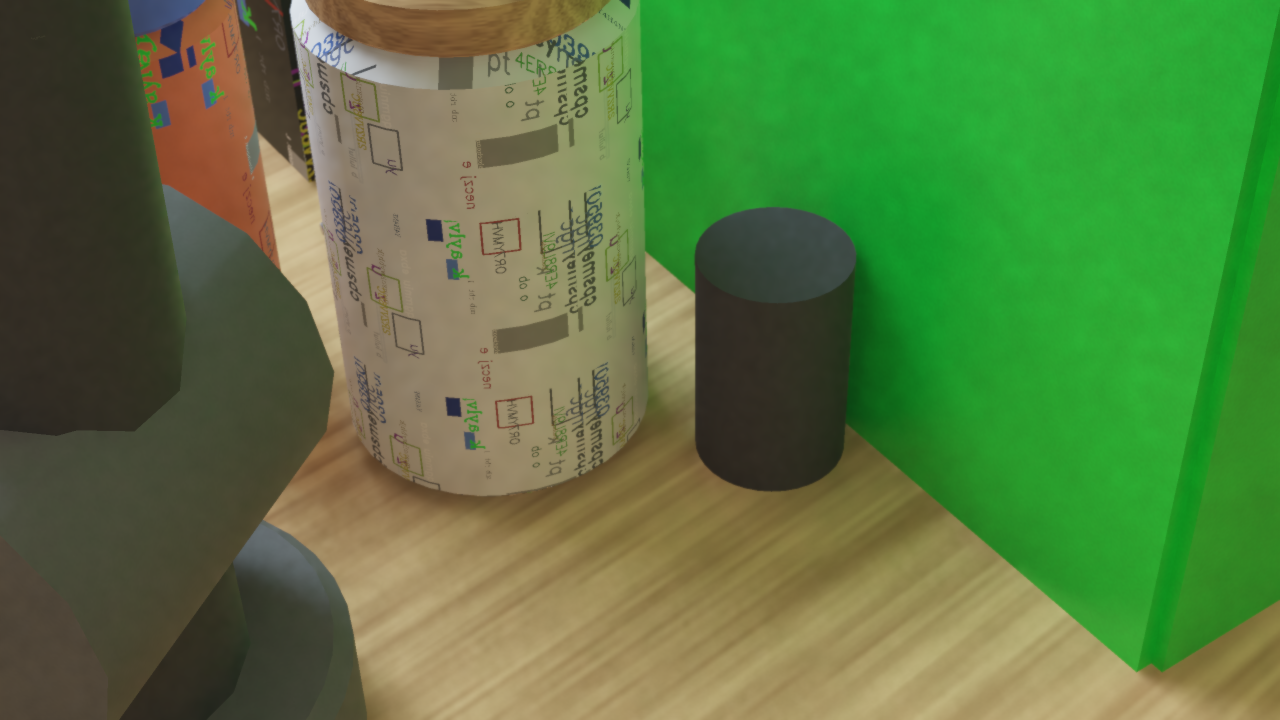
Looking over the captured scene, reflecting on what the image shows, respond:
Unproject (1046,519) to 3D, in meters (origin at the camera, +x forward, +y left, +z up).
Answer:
(0.472, -0.099, -0.039)

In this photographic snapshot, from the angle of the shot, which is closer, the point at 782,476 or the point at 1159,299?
the point at 1159,299

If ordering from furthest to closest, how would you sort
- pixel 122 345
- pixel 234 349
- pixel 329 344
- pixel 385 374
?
pixel 329 344
pixel 385 374
pixel 234 349
pixel 122 345

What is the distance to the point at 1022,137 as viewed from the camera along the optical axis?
1.395ft

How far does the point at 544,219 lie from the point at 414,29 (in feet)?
0.19

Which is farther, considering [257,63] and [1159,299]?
[257,63]

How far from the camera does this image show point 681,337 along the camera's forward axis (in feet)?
1.86

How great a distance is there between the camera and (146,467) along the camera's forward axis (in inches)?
14.13

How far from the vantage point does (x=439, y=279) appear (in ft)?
1.52

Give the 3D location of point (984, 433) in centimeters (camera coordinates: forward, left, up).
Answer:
(48.1, -8.5, -1.8)

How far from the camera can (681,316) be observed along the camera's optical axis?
57.4 centimetres

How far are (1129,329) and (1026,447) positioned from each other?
0.06 m

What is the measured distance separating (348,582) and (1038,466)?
0.17 metres

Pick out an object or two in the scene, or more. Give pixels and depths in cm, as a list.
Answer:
- cylinder (772, 346): 48.4 cm

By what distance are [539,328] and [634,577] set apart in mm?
69

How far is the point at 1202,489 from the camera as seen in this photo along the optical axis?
0.43 metres

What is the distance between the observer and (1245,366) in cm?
40.7

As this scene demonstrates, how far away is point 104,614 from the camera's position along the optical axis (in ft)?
1.14
